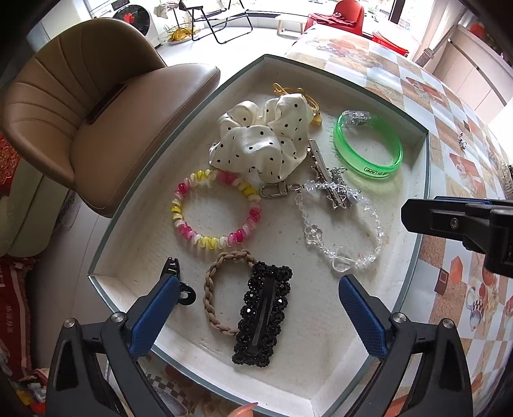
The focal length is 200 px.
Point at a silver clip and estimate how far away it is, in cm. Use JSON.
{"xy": [284, 189], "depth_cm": 15.3}
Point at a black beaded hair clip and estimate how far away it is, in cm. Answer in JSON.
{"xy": [262, 313], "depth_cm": 12.1}
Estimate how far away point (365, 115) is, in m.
0.163
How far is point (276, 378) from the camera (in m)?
0.116
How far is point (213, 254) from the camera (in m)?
0.144
